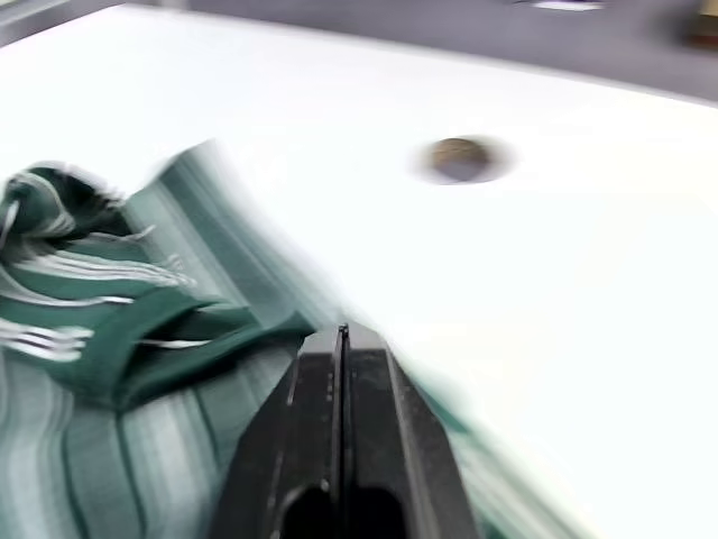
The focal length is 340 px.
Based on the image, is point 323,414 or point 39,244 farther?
point 39,244

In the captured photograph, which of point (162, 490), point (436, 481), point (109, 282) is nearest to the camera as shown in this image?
point (436, 481)

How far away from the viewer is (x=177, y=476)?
0.12 m

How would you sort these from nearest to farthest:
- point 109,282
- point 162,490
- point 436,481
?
point 436,481, point 162,490, point 109,282

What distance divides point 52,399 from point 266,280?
0.307ft

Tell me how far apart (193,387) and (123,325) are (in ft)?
0.13

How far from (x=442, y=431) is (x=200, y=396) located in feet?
0.33

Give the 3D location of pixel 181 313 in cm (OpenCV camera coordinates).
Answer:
(-7.1, 0.8, 13.8)

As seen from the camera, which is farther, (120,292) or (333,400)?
(120,292)

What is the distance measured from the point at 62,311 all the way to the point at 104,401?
5.2 centimetres

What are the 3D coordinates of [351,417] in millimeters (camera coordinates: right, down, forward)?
(-1, 23, 62)

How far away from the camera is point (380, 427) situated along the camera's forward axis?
0.06m

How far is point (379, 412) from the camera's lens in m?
0.06

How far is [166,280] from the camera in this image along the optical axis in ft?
0.51

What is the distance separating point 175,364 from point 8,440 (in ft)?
0.23

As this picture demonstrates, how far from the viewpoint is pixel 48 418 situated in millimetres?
128

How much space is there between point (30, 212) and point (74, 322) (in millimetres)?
77

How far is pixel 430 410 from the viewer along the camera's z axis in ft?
0.21

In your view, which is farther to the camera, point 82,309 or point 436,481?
point 82,309

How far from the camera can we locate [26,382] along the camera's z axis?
13.6 centimetres

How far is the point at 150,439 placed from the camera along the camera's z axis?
0.400 feet

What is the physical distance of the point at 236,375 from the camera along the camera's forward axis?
0.13 metres

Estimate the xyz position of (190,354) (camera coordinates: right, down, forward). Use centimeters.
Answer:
(-6.4, 2.4, 13.2)
